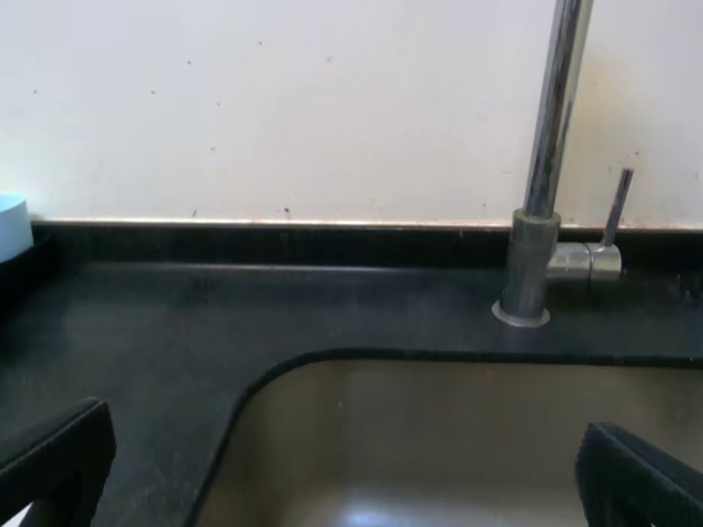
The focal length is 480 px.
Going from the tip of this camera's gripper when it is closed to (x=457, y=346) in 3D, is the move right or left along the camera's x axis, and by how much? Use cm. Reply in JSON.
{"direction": "right", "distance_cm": 8.4}

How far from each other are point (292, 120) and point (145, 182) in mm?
172

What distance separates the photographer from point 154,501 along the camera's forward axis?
258 millimetres

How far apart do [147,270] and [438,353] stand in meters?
0.319

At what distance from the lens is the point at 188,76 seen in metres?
0.457

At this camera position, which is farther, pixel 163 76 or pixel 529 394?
pixel 163 76

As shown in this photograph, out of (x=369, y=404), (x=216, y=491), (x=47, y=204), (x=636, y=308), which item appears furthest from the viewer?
(x=47, y=204)

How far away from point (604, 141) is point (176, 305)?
0.431 metres

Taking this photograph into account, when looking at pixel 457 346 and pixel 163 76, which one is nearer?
pixel 457 346

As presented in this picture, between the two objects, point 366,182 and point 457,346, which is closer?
point 457,346

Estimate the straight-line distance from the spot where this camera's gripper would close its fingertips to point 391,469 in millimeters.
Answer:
214

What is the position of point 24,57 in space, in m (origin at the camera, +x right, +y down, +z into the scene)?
(-0.317, -0.200, 0.459)

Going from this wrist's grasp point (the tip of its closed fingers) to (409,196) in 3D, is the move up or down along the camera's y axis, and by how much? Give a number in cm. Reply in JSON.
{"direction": "up", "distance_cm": 10.3}

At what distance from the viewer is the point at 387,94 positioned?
1.483 ft

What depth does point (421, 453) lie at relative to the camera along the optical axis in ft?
0.984

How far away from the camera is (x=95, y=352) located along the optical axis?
38.2 cm

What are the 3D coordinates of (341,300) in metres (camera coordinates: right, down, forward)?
(-0.009, 0.034, 0.439)

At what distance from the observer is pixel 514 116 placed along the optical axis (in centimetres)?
45.5

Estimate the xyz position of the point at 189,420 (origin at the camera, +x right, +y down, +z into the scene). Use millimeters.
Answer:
(-106, 104, 312)

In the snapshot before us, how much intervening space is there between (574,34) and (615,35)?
4.86 inches

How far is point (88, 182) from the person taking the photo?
50.7 centimetres

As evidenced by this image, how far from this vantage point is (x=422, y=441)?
308 mm

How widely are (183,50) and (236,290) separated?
231 millimetres

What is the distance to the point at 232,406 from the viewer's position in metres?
0.321

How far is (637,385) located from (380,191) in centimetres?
28.1

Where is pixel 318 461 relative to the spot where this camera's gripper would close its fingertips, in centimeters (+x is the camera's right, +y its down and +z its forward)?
(-1.9, 8.7, 19.8)

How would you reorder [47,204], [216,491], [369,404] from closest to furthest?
[216,491] → [369,404] → [47,204]
